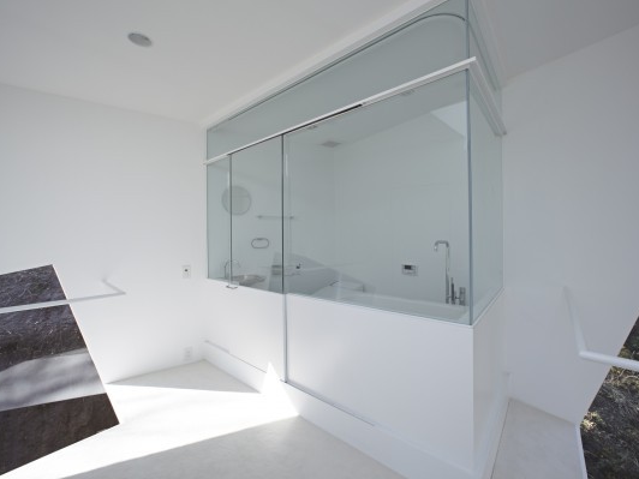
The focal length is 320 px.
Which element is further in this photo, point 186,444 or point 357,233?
point 357,233

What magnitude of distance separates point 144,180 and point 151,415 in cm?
230

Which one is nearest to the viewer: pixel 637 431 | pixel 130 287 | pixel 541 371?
pixel 637 431

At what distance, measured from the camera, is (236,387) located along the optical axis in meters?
3.11

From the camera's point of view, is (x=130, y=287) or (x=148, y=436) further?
(x=130, y=287)

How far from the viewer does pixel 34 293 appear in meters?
2.92

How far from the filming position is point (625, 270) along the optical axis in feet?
6.83

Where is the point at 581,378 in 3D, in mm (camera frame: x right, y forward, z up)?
(1968, 2302, -1043)

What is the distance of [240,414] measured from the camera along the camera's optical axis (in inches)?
103

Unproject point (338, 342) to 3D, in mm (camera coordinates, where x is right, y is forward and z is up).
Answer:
(139, 2301, -754)

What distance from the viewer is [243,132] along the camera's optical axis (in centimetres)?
330

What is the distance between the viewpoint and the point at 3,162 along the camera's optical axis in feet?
9.11

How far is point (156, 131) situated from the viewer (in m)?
3.54

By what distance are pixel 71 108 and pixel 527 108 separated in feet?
13.4

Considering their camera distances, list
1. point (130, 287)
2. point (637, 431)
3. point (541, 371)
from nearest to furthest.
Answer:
point (637, 431), point (541, 371), point (130, 287)

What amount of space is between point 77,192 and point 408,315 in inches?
127

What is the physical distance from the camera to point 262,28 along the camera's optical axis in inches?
81.2

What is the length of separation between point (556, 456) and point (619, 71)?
8.52 ft

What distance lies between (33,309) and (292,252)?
7.80ft

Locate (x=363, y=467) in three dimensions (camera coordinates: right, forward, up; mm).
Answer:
(277, 1967, -1427)

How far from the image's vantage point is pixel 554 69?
2.35 meters

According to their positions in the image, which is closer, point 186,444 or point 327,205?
point 186,444

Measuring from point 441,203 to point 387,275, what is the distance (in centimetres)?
86
